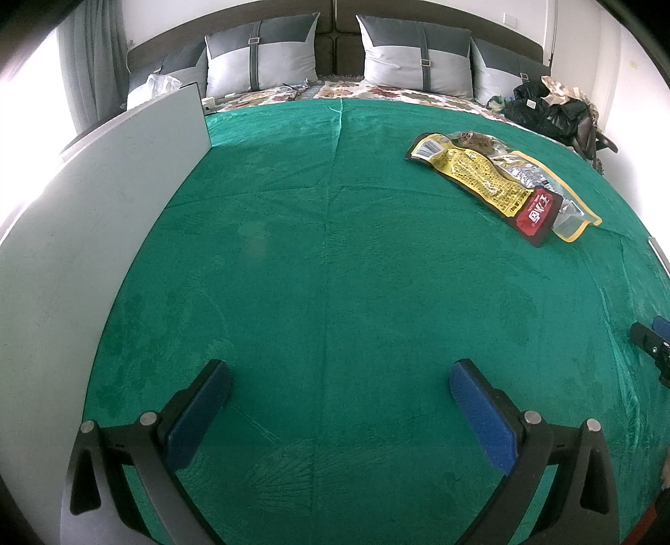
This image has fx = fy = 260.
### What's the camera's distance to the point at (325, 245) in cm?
15.7 centimetres

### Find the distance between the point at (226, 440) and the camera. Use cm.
9.0 centimetres

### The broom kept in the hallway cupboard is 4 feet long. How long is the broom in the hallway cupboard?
4 feet

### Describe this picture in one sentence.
A two-jawed gripper reaches over a green cloth on which two shiny packets lie, with grey and white cushions against a dark headboard behind.

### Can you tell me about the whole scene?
The view looks across a bed-like surface covered by a wrinkled green cloth, with a white panel along the left side and two gripper jaws in front. Two packets lie on the cloth toward the right, and a dark bag or bundle sits farther back. At the far end, grey and white cushions lean on a dark padded headboard, and a grey curtain hangs beside a bright area on the left.

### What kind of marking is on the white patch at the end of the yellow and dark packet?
A barcode of dark stripes

